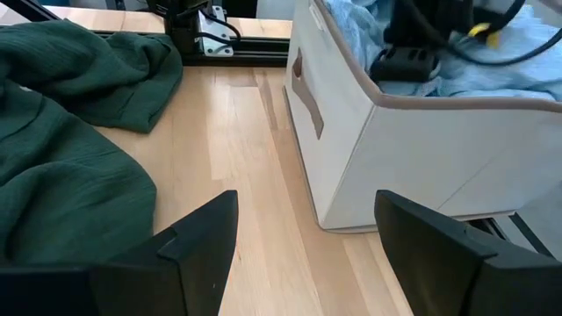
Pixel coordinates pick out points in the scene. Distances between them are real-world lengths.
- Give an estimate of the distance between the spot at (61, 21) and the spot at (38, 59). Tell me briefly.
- Approximately 61 mm.
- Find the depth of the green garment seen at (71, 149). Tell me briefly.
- Around 318 mm.
